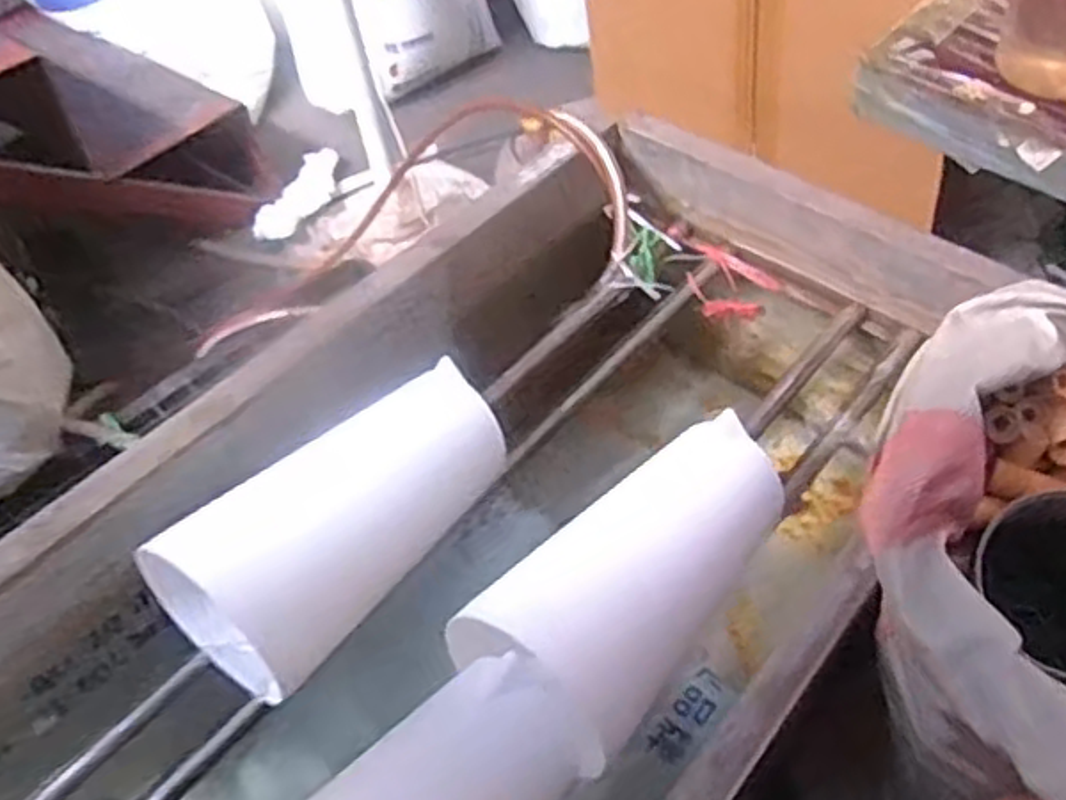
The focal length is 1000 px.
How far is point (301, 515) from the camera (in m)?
0.646
